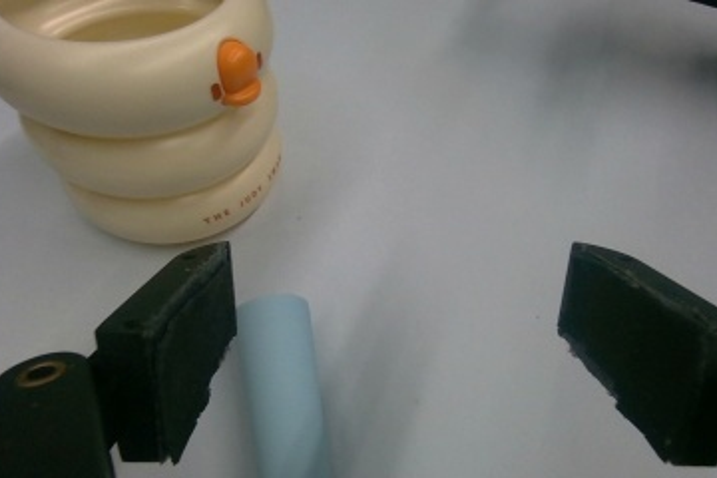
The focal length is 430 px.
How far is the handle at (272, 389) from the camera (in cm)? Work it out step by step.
True size: about 2.6 cm
Edge pixels: (245, 393), (318, 383)
Size in the image = sqrt((318 - 245)^2 + (393 - 383)^2) = 74 px
Depth = focal length * true size / size in the image = 430 * 2.6 / 74 = 15.1 cm
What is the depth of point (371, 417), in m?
0.17
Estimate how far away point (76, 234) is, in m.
0.21
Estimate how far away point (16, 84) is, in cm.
13.4
